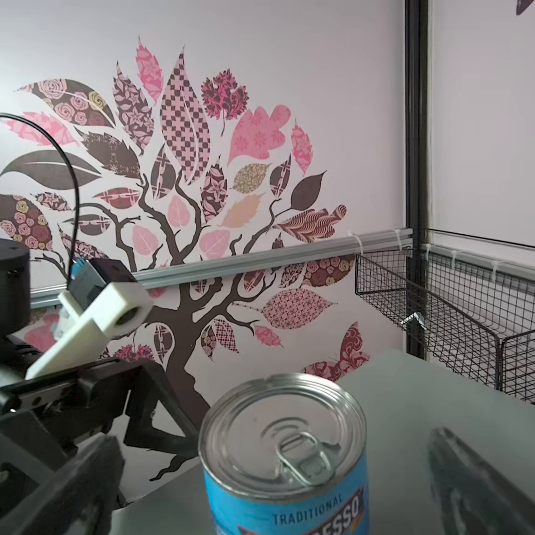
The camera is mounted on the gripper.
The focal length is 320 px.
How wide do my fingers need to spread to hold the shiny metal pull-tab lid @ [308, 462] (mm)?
17
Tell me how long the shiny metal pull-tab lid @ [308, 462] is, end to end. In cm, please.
2.6
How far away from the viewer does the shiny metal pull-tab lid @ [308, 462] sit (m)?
0.138
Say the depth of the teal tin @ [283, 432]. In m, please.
0.155
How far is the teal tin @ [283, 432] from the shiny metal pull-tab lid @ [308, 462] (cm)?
2.0
